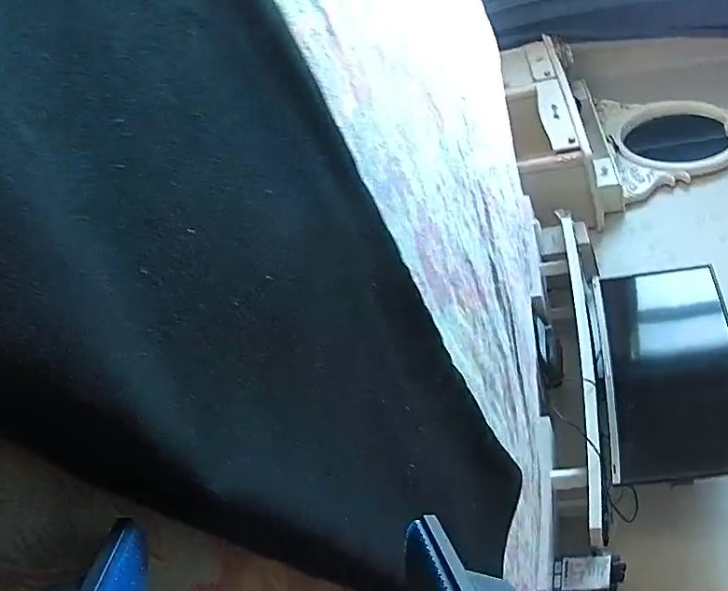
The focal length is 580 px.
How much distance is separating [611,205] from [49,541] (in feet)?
8.978

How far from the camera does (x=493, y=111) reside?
1.006 meters

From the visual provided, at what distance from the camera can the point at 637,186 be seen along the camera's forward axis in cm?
249.9

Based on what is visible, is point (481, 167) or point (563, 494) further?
point (563, 494)

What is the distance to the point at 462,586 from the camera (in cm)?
9.4

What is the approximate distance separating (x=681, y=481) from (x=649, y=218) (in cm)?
135.3

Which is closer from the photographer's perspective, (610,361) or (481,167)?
(481,167)

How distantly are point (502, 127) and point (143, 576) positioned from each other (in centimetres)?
111.7

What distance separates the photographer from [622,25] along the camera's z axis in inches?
108.69

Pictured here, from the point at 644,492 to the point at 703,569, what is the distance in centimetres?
36.0

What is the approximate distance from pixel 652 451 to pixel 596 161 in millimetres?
1460

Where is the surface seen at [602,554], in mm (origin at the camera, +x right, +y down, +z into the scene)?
(782, 768, 1552)

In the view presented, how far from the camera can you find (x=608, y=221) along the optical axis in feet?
8.194

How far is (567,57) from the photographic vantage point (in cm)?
283.9

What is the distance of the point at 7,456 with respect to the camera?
0.291ft

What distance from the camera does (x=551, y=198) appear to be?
2.385 meters

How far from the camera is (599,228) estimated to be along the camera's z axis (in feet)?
8.116

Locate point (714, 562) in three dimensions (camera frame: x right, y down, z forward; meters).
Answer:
(1.231, 0.819, 1.509)

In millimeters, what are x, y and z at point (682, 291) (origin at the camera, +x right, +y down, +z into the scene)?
(1200, -58, 1905)

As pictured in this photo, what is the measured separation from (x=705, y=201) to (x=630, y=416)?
1.299 metres
